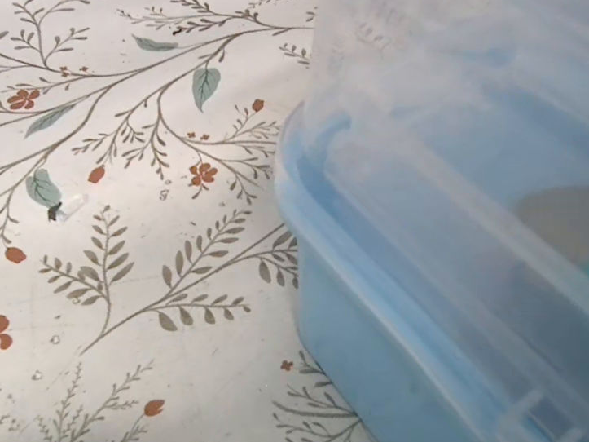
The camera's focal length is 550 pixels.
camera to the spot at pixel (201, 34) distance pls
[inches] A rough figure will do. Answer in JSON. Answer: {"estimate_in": 13}
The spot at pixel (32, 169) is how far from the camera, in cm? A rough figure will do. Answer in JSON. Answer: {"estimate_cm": 25}
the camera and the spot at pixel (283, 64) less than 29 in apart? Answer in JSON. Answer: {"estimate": true}
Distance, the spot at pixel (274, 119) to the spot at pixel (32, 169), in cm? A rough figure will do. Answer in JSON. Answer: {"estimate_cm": 11}
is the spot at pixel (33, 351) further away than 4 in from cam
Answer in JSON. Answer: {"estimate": true}
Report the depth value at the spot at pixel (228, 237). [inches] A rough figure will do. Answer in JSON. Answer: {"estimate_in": 9}
